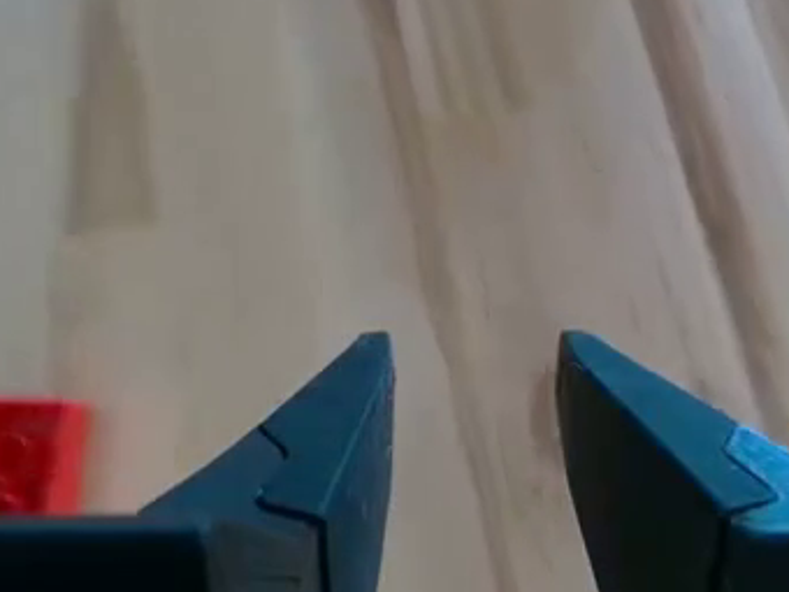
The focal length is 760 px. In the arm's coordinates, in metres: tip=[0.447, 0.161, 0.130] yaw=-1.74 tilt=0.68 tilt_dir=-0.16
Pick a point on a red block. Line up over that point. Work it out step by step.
Red block: pixel (12, 467)
Where the gripper would land: (449, 430)
Error right in the picture ≈ -0.123 m
Error up in the picture ≈ -0.013 m
Picture right, in the arm's axes = (cos(yaw), sin(yaw)) = (cos(-1.74), sin(-1.74)) = (-0.168, -0.986)
Picture up, in the arm's axes = (-sin(yaw), cos(yaw)) = (0.986, -0.168)
Move = error right × picture right + error up × picture up = -0.123 × (-0.168, -0.986) + (-0.013) × (0.986, -0.168) = (0.008, 0.123) m
New position = tip + move = (0.447, 0.161) + (0.008, 0.123) = (0.455, 0.284) m
Length of the move = √(0.008² + 0.123²) = 0.123 m
Lined up before the move (within 0.02 m)? 0.123 ≥ 0.02, so no
